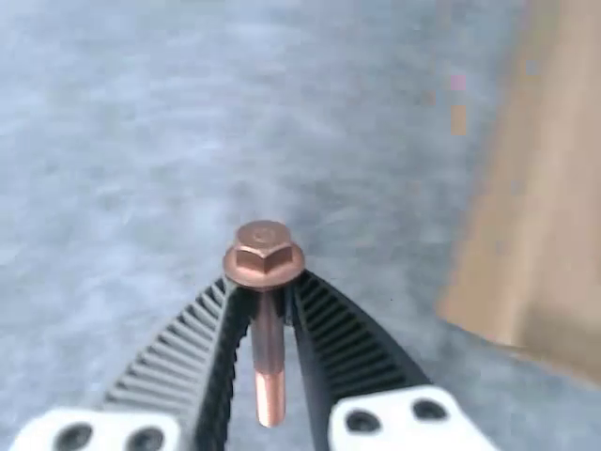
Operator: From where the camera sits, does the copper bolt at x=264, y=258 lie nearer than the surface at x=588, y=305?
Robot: Yes.
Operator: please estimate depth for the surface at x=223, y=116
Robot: Approximately 0.162 meters.
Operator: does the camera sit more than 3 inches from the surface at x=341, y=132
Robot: Yes.
